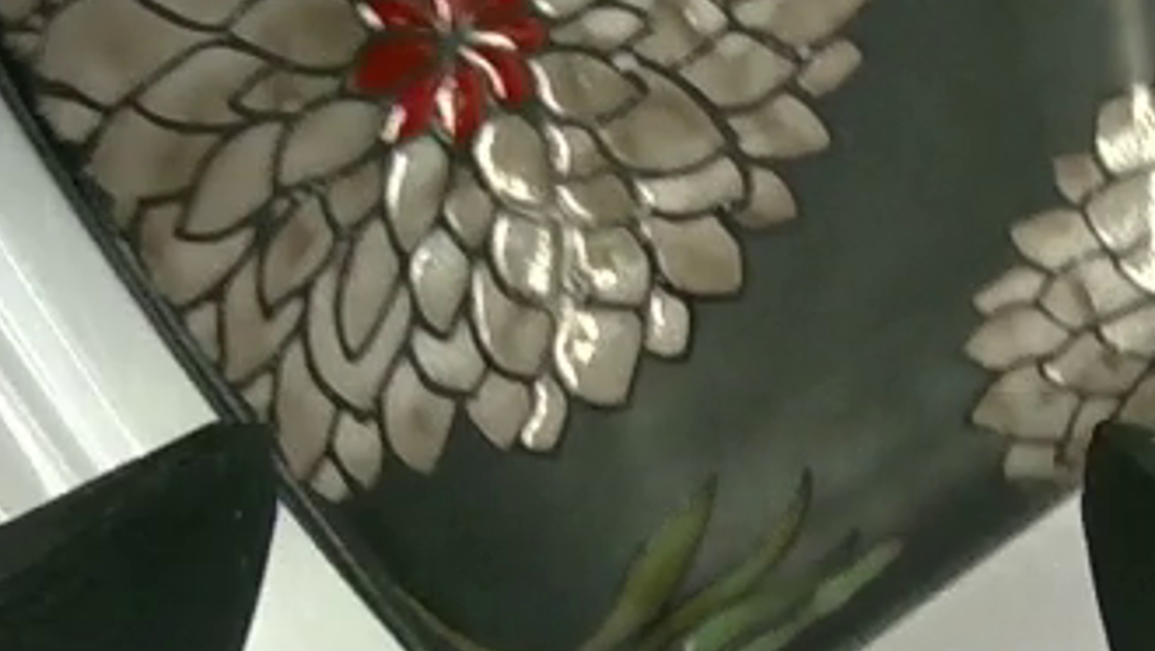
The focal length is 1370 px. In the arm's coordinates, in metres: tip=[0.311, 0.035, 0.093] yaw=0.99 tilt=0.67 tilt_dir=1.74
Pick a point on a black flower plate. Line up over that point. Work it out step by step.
Black flower plate: at (614, 110)
Where the gripper would land: (450, 233)
Error right in the image: about 0.028 m
Error up in the image: about 0.015 m
Image right, in the arm's axes = (cos(yaw), sin(yaw)) = (cos(0.99), sin(0.99)) = (0.549, 0.836)
Image up, in the arm's axes = (-sin(yaw), cos(yaw)) = (-0.836, 0.549)
Move = error right * image right + error up * image up = 0.028 * (0.549, 0.836) + 0.015 * (-0.836, 0.549) = (0.003, 0.032) m
Target = tip + move = (0.311, 0.035) + (0.003, 0.032) = (0.314, 0.067) m
Distance to move = sqrt(0.003^2 + 0.032^2) = 0.032 m
Lined up to begin with (within 0.02 m)? 0.032 >= 0.02, so no
